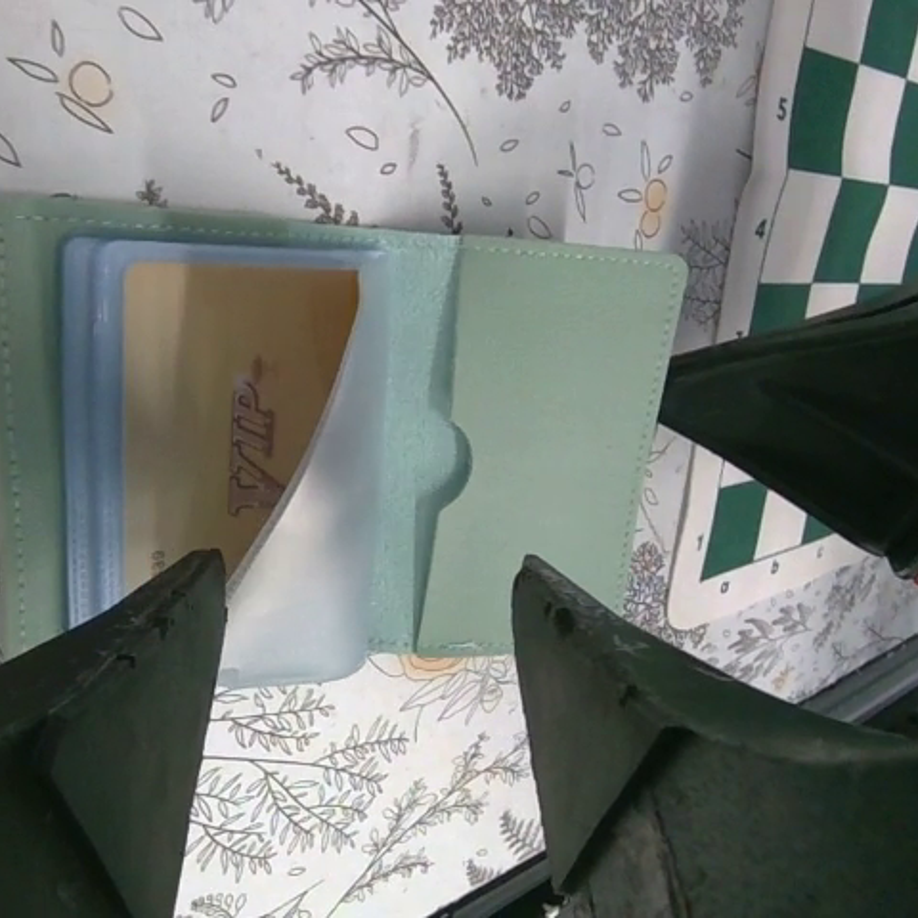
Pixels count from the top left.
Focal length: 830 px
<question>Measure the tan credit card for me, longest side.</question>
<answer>59 mm</answer>
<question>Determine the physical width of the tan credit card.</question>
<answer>37 mm</answer>
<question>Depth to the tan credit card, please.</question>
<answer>159 mm</answer>
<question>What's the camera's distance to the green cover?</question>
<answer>189 mm</answer>
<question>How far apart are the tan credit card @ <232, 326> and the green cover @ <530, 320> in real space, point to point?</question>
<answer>70 mm</answer>
